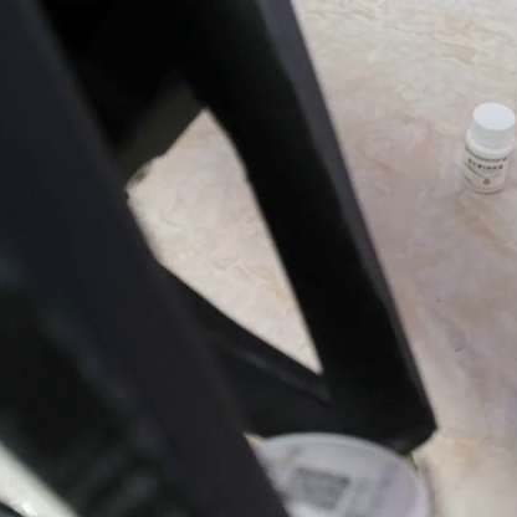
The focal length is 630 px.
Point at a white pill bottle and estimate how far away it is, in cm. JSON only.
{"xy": [491, 133], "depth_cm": 40.0}
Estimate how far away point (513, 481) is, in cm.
32.6
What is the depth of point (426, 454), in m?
0.339
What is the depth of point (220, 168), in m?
0.476
